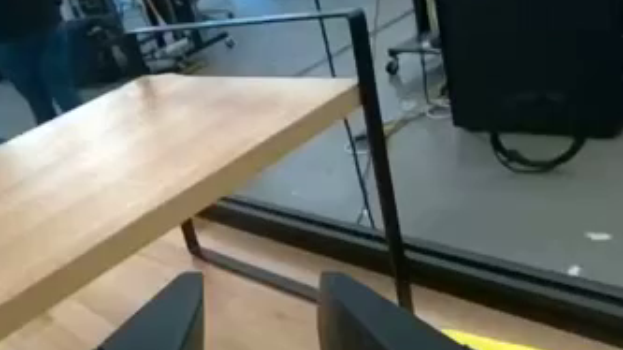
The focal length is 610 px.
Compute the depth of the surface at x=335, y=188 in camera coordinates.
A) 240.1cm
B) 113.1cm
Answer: A
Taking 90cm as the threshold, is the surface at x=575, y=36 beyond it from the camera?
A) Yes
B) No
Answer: A
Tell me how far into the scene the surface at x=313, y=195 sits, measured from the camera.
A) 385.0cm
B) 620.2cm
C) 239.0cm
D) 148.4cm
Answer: C
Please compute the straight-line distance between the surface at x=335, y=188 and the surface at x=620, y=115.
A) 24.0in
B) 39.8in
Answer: B
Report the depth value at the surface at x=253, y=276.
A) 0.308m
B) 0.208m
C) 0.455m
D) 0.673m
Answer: C
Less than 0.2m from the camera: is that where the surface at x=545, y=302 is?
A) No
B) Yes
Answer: A
